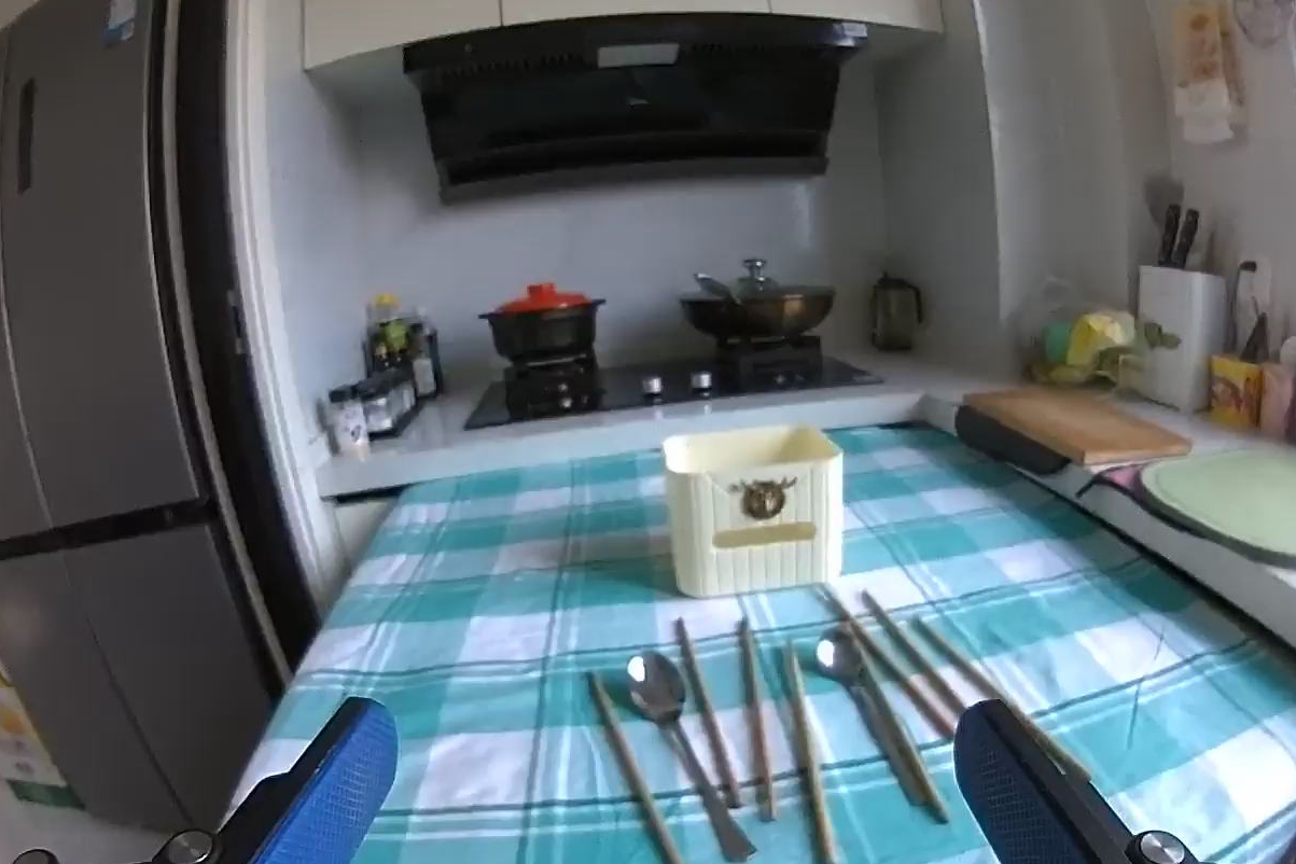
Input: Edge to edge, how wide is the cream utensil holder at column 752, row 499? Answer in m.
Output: It measures about 0.159 m.
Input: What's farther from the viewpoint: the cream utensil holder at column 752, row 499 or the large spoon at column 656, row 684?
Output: I think the cream utensil holder.
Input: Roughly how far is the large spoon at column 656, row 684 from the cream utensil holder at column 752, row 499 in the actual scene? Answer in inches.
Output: About 7.6 in apart.
